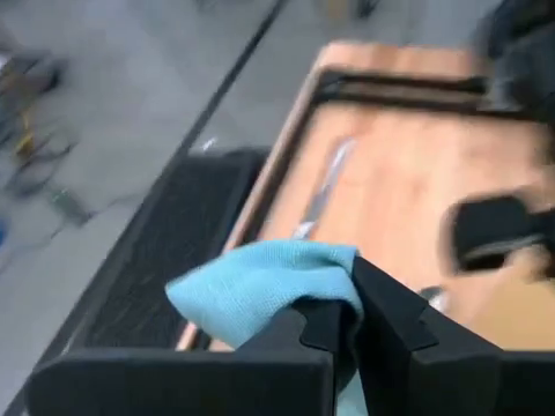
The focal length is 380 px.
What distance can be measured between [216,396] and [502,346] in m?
0.481

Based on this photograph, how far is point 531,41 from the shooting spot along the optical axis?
0.215 metres

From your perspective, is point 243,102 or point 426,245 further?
point 243,102

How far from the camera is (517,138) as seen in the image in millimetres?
566

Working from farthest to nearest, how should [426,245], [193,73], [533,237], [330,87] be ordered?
[193,73] > [330,87] > [426,245] > [533,237]

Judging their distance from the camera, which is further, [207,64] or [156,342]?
[207,64]

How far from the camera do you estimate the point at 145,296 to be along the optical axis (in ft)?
2.669

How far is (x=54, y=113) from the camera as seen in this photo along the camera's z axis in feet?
7.614

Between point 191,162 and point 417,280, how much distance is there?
70.6 centimetres

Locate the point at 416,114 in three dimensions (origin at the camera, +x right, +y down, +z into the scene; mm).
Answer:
(247, -165, 643)

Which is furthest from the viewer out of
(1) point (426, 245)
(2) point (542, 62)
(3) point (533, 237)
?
(1) point (426, 245)

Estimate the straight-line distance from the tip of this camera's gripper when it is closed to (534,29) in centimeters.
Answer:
21.8

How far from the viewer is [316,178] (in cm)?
61.3

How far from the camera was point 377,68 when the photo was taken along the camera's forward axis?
72.8cm

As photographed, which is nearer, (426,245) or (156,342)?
(426,245)

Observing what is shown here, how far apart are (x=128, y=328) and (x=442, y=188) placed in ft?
2.146

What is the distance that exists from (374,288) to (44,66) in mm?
2929

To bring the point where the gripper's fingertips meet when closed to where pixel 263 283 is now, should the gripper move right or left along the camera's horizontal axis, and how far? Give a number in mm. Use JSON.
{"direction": "left", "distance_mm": 24}

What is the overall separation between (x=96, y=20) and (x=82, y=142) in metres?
1.331

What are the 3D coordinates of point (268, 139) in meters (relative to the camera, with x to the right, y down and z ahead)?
(-0.038, -0.336, 1.850)

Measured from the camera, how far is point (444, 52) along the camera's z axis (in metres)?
0.713

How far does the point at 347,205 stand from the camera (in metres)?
0.570

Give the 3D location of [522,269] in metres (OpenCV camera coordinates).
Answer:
(0.314, 0.079, 0.450)

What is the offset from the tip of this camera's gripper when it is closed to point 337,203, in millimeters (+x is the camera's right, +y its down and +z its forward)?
(73, -26, 468)

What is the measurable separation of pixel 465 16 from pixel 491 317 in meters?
2.222

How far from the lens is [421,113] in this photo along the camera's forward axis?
642 mm

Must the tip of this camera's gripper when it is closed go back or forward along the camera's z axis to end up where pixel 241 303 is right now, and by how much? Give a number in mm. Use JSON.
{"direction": "back", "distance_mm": 25}
